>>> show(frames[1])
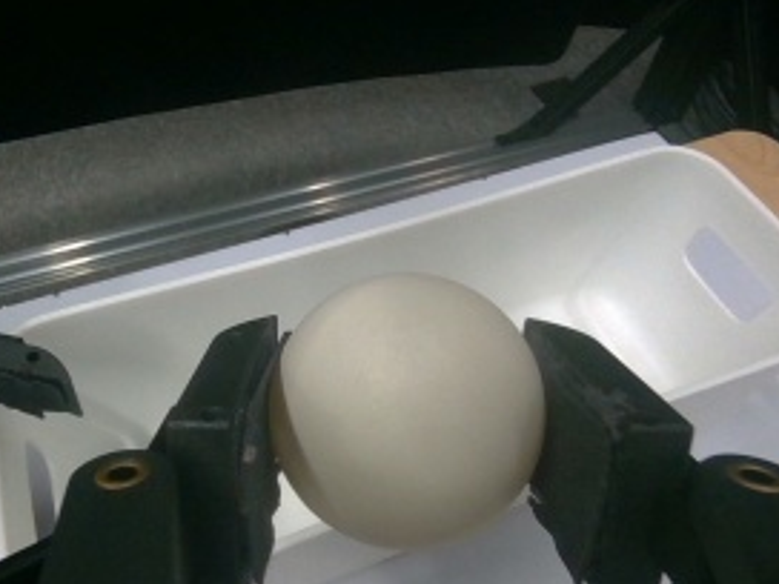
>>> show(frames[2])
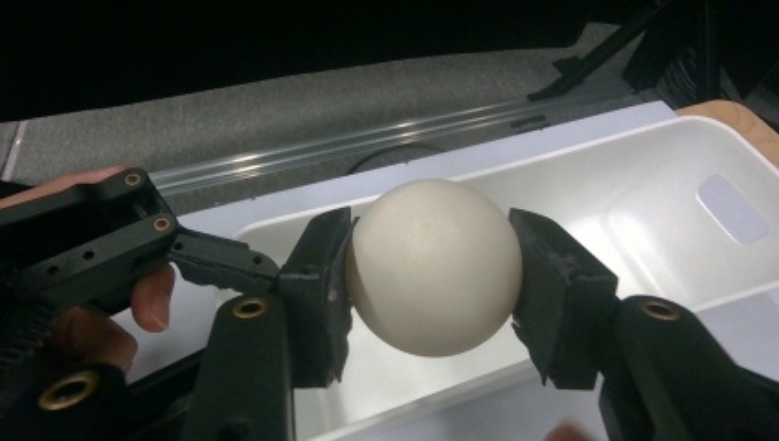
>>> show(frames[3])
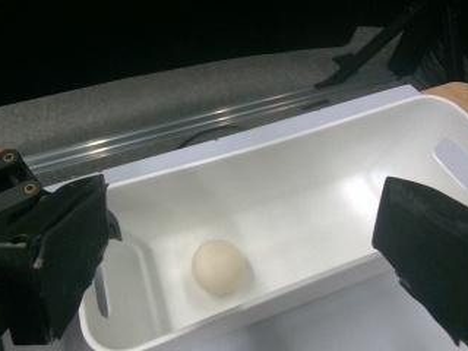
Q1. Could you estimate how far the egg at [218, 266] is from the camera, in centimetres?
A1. 26.6 centimeters

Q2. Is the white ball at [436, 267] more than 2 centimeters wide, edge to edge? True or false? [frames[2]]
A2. True

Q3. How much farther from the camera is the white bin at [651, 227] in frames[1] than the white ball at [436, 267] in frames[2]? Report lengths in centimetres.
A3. 19.8 centimeters

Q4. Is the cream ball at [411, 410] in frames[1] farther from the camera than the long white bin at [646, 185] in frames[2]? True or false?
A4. False

